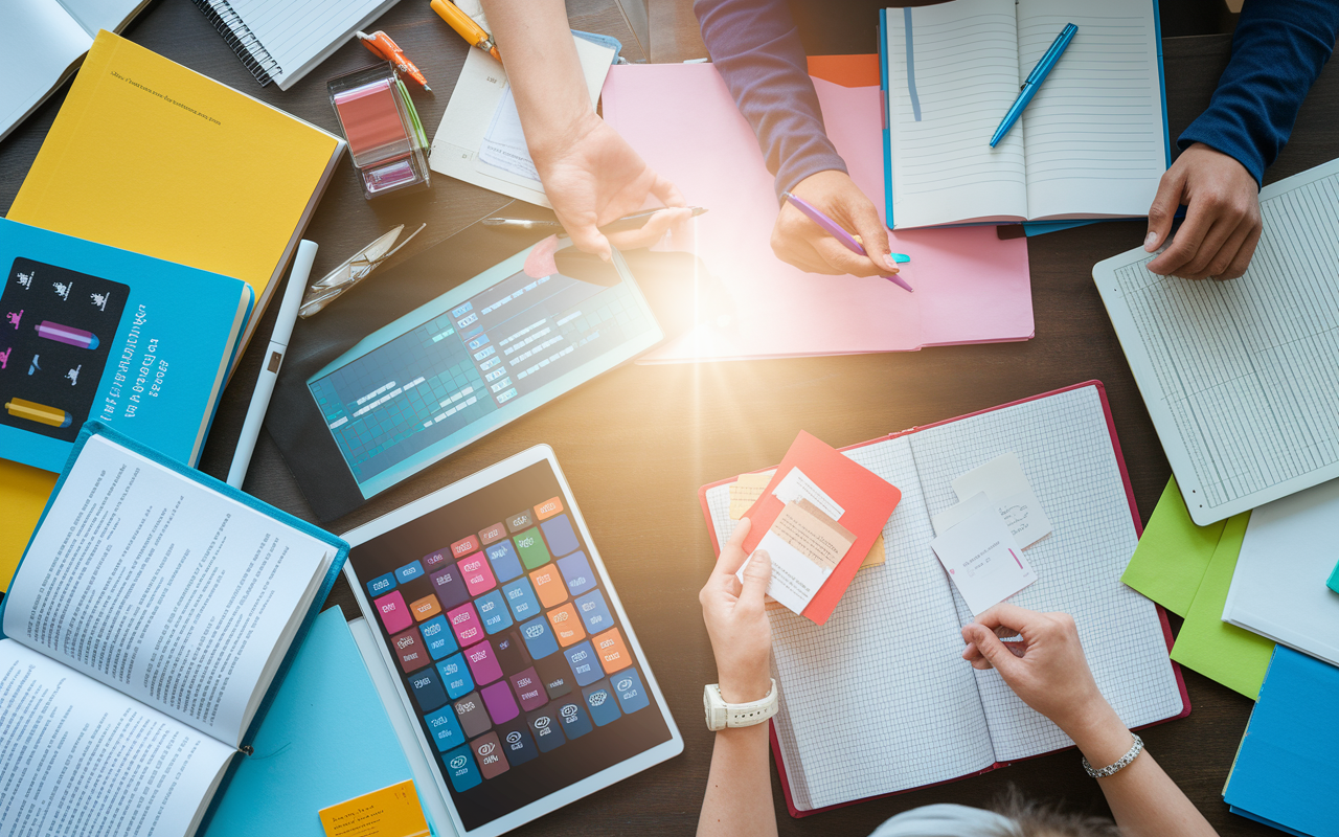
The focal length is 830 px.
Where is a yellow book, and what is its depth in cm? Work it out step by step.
Pixel: (177, 167)
Edges: (48, 133), (314, 208)
Apparent size = √((314 − 48)² + (208 − 133)²) = 276 px
Actual size ≈ 18.4 cm
Distance from the camera = focal length × actual size ÷ apparent size = 830 × 18.4 ÷ 276 = 55.3 cm
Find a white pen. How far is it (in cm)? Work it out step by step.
Pixel: (271, 360)
Edges: (233, 487), (311, 243)
Apparent size = √((311 − 233)² + (487 − 243)²) = 256 px
Actual size ≈ 17.2 cm
Distance from the camera = focal length × actual size ÷ apparent size = 830 × 17.2 ÷ 256 = 55.8 cm
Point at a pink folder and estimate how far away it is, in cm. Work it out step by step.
Pixel: (747, 213)
Edges: (603, 92), (1028, 338)
Apparent size = √((1028 − 603)² + (338 − 92)²) = 491 px
Actual size ≈ 33.8 cm
Distance from the camera = focal length × actual size ÷ apparent size = 830 × 33.8 ÷ 491 = 57.1 cm
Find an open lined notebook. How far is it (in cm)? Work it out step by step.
Pixel: (926, 615)
Edges: (789, 788), (1118, 458)
Apparent size = √((1118 − 789)² + (788 − 458)²) = 466 px
Actual size ≈ 31.0 cm
Distance from the camera = focal length × actual size ÷ apparent size = 830 × 31.0 ÷ 466 = 55.2 cm
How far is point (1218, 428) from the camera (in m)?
0.544
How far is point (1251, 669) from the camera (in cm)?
54.6
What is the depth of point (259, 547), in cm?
53.3
